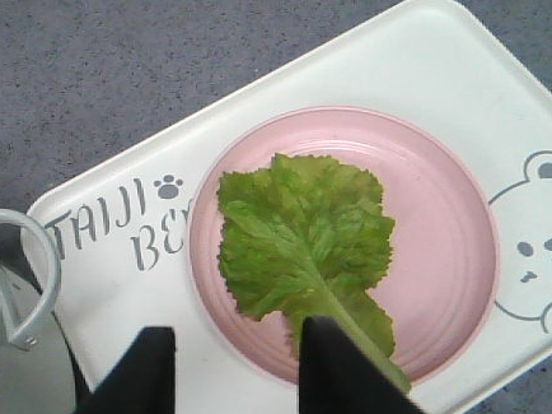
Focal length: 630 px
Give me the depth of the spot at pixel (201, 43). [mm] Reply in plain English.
From the lens, the spot at pixel (201, 43) is about 495 mm away.

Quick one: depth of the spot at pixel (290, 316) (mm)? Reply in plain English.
The camera sees the spot at pixel (290, 316) at a depth of 388 mm.

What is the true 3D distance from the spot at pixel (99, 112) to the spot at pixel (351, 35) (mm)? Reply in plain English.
In the real scene, the spot at pixel (99, 112) and the spot at pixel (351, 35) are separated by 201 mm, point to point.

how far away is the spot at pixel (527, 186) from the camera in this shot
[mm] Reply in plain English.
The spot at pixel (527, 186) sits 440 mm from the camera.

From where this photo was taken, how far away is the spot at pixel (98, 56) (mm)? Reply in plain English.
From where the picture was taken, the spot at pixel (98, 56) is about 490 mm away.

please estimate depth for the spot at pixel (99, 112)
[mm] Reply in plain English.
The distance between the camera and the spot at pixel (99, 112) comes out to 469 mm.

